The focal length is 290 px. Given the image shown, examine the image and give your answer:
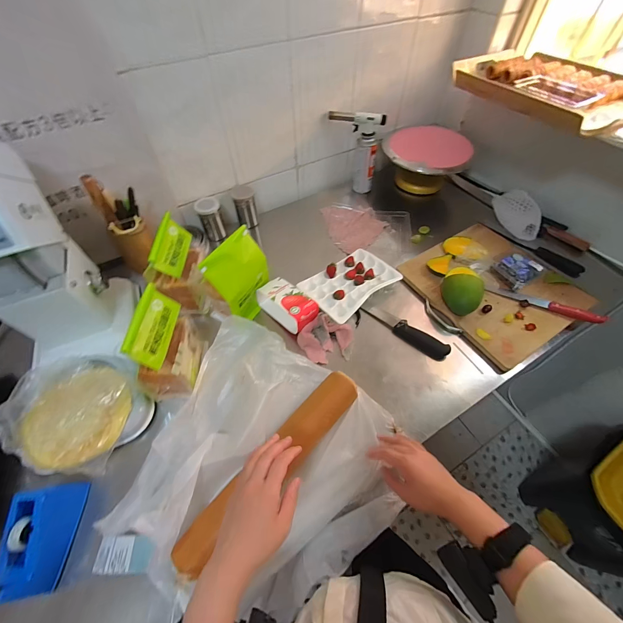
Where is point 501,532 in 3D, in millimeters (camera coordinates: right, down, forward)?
(229, 267, 347)

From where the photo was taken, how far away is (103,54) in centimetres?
54.2

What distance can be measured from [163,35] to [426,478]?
36.17 inches

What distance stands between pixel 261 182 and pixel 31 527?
0.89 metres

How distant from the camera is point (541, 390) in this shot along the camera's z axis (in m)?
1.16

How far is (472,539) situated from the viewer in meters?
0.36

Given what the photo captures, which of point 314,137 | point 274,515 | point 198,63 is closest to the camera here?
point 274,515

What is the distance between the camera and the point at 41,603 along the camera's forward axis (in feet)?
1.37

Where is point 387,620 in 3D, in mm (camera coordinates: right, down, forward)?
(84, 343, 319)

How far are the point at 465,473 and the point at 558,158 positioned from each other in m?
1.17

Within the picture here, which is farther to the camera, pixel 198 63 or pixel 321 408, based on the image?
pixel 198 63

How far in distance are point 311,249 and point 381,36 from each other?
0.59 metres

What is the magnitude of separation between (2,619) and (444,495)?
0.67m

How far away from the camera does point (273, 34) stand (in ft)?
2.10

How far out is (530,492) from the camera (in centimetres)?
116.1

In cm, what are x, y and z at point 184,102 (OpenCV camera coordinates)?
(-28.7, -47.3, 64.9)

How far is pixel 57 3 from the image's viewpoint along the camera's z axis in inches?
18.84

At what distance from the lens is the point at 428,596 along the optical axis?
0.36m

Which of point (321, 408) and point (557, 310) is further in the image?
point (557, 310)

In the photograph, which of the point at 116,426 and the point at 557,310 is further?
the point at 557,310

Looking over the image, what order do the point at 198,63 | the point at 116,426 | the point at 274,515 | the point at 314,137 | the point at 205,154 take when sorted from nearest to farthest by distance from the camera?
the point at 274,515 → the point at 116,426 → the point at 198,63 → the point at 205,154 → the point at 314,137

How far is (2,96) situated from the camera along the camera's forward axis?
0.51 meters

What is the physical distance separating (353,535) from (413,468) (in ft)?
0.50
